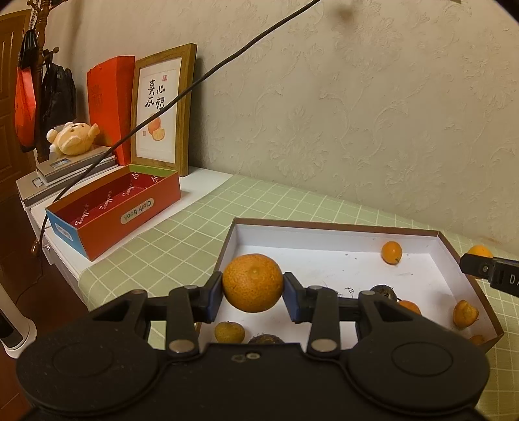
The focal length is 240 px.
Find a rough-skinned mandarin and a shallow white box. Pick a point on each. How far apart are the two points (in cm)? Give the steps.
Rough-skinned mandarin: at (252, 282), depth ≈ 13.0 cm
Shallow white box: at (324, 236), depth ≈ 32.8 cm
Gap across the image ≈ 10.0 cm
Depth gap = 32.8 - 13.0 = 19.8 cm
Distance = sqrt(gap across the image^2 + depth gap^2) = sqrt(10.0^2 + 19.8^2) = 22.2 cm
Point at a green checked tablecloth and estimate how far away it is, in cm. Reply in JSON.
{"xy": [182, 236], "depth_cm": 37.0}
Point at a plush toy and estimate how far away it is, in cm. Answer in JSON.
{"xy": [73, 138], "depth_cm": 56.8}
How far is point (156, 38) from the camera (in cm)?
52.9
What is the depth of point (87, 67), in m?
0.749
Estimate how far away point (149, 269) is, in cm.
30.0
